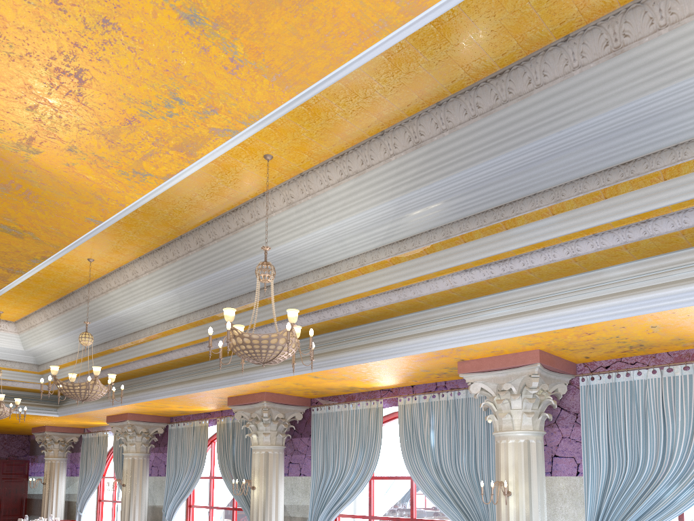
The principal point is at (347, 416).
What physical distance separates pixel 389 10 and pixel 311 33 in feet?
0.87

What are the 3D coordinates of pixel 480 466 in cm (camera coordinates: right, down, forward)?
(182, 67, 788)

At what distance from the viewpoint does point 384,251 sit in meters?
6.15

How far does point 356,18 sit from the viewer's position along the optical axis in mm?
1843

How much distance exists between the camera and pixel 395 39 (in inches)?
139

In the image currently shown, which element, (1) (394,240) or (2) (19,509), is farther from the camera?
(2) (19,509)

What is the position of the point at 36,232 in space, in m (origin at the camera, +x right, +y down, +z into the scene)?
(-1.85, -1.10, 3.46)

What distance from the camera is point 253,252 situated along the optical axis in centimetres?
694

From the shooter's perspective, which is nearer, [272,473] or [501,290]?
[501,290]

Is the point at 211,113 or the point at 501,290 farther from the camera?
the point at 501,290

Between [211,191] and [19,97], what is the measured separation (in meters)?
4.36

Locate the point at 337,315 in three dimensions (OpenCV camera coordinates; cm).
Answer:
(-12, -126, 718)

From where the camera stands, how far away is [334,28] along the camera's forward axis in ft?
6.17

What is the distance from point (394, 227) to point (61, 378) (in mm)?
9246

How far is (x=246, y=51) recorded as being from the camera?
6.51 ft

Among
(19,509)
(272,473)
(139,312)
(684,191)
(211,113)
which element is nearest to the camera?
(211,113)

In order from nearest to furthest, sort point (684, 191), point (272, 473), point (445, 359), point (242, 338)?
point (684, 191), point (242, 338), point (445, 359), point (272, 473)

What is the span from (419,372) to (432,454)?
1.31 meters

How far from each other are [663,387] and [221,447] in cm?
833

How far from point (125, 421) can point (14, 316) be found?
10.1 feet

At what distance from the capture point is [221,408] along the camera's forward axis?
11.9 metres

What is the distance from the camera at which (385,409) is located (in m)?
9.36

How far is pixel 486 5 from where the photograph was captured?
387 centimetres
